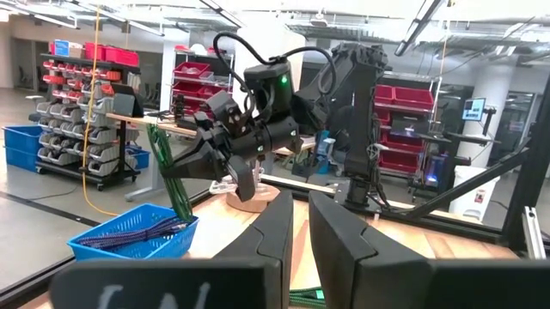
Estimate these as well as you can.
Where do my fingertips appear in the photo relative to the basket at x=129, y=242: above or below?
above
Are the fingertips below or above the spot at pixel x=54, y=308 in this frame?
above
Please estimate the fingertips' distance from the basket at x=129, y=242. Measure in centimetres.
~38.2 cm
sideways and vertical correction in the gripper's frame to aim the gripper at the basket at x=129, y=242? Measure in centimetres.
left by 22.6 cm, down by 19.7 cm
